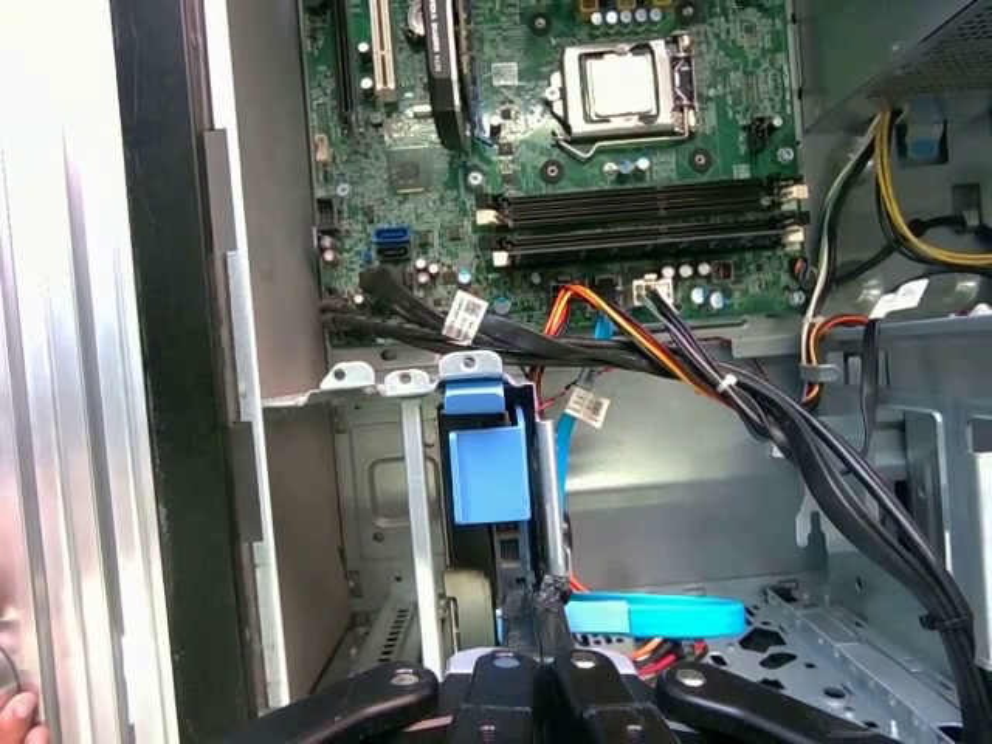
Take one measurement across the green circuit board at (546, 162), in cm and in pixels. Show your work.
Actual size ≈ 24.4 cm
Edge pixels: (315, 162), (797, 162)
Size in pixels = 797 - 315 = 482 px
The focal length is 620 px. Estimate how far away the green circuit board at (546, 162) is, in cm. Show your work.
Depth = focal length * actual size / size in pixels = 620 * 24.4 / 482 = 31.4 cm
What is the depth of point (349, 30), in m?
0.304
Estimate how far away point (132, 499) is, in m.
0.329
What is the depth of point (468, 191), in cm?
30.8
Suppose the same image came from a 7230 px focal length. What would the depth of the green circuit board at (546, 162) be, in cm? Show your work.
Depth = focal length * actual size / size in pixels = 7230 * 24.4 / 482 = 366.0 cm
